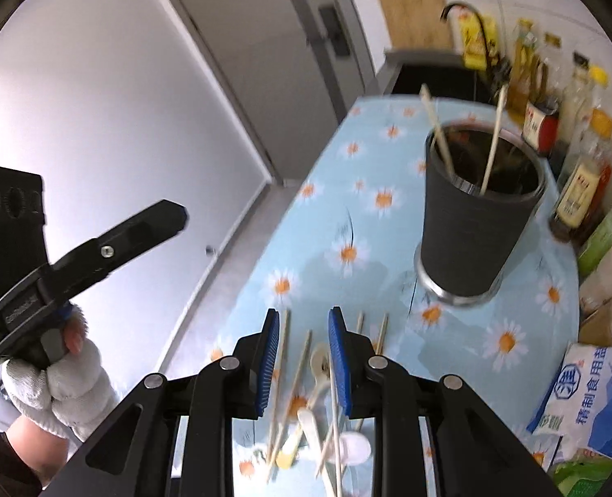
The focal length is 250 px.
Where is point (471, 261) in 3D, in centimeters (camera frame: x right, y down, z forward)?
(14.4, 1.1, 18.5)

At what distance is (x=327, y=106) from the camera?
119.0 cm

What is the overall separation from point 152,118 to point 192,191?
514mm

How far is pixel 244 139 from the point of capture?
1.601 m

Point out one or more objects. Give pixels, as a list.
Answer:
- salt bag (591, 396)

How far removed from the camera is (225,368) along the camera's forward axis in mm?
73

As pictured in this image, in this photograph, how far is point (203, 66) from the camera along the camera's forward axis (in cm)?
112.7

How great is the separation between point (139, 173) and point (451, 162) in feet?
4.424

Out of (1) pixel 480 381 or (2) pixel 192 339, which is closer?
(1) pixel 480 381

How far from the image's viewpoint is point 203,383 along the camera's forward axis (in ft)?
0.215

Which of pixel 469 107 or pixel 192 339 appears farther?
pixel 192 339

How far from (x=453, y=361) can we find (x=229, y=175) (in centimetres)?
165.3

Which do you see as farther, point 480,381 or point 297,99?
point 297,99

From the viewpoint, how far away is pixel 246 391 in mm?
70

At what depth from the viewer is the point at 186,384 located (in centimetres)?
7.0

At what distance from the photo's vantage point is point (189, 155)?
129.6 centimetres

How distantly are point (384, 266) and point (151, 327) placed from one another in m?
1.456

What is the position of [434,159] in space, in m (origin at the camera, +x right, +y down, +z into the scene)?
(0.094, -0.065, 0.158)
